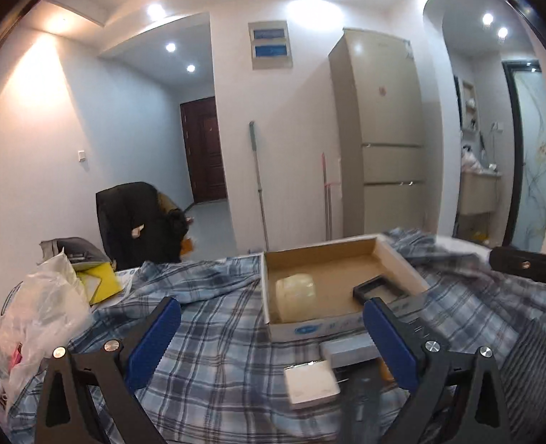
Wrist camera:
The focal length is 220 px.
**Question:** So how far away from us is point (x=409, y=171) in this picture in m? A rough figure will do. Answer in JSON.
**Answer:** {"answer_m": 1.3}

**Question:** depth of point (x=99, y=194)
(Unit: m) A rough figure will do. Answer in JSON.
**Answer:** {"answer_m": 1.1}

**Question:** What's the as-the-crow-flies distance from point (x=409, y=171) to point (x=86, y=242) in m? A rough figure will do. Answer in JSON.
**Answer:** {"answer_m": 1.7}

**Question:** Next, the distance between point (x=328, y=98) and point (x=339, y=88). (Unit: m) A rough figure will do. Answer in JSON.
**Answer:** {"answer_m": 0.2}

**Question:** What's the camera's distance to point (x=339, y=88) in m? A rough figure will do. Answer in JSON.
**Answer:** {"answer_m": 1.4}

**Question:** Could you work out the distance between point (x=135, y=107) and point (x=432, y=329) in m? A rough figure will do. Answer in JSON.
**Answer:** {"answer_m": 3.3}

